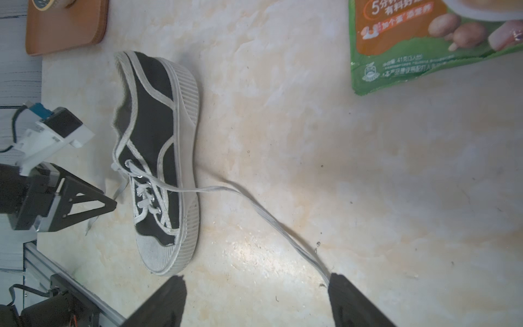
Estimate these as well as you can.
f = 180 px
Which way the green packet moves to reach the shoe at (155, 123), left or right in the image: left.
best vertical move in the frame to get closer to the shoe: up
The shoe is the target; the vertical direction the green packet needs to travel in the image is down.
